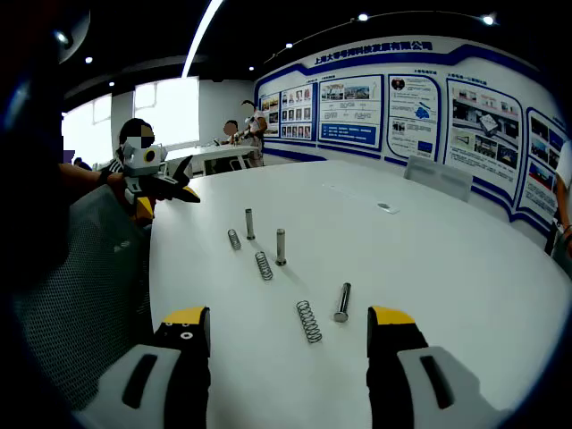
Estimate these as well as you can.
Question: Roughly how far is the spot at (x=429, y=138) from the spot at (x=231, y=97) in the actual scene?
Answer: 453.4cm

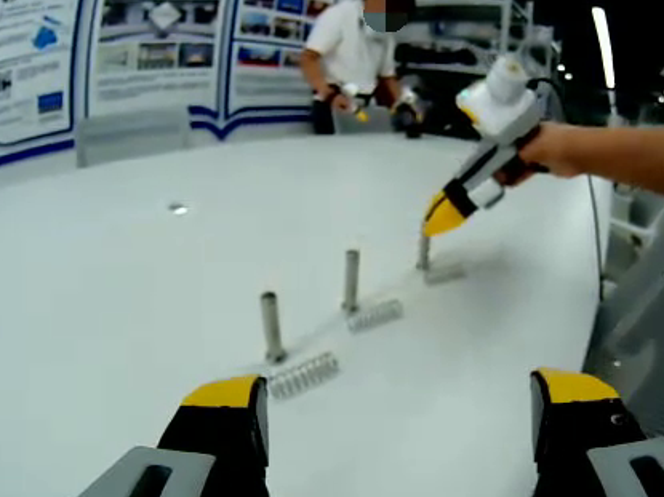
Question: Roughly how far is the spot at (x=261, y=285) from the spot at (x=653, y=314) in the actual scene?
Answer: 38.1cm

